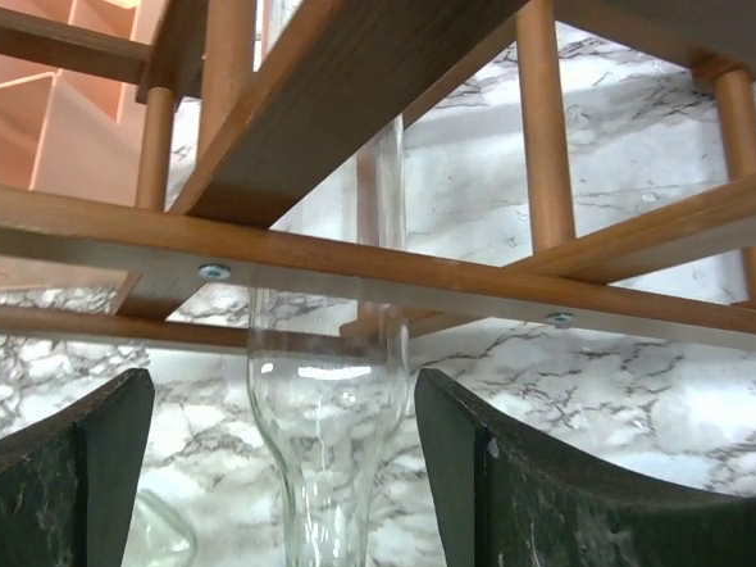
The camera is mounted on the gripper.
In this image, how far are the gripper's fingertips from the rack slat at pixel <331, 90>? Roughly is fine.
approximately 3 inches
